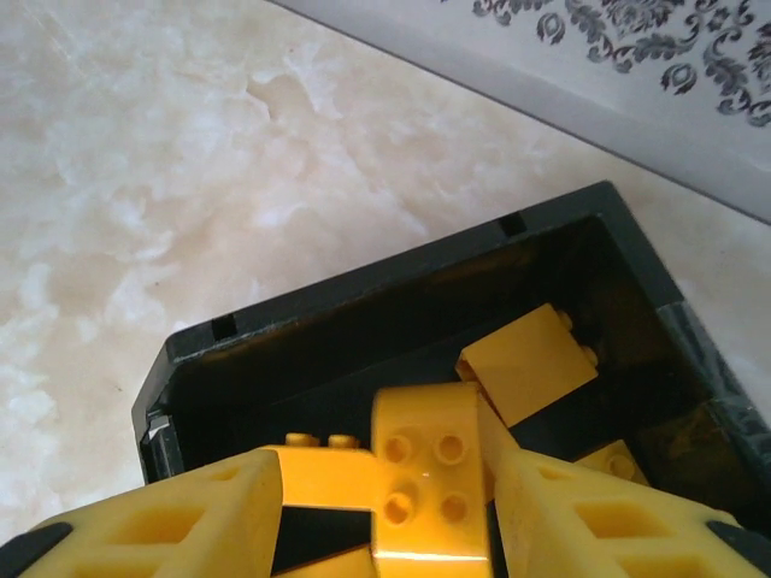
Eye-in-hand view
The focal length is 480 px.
Check: the yellow lego at column 528, row 364 lies to the left of the end effector?
1. No
2. Yes
=> 1
Tell me how much farther the gripper must advance to line up with the yellow lego at column 528, row 364.
1. 16.0 cm
2. 7.4 cm
=> 2
